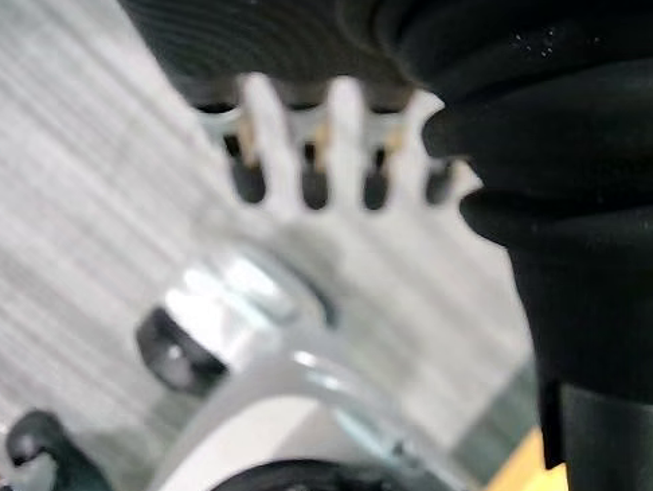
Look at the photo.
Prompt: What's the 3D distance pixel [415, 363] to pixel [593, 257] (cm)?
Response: 57 cm

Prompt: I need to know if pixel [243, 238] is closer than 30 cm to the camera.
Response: no

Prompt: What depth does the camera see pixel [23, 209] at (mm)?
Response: 535 mm

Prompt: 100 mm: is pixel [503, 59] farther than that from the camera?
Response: no

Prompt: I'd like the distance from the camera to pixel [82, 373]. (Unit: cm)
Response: 54 cm

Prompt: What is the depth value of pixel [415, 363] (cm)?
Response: 61 cm

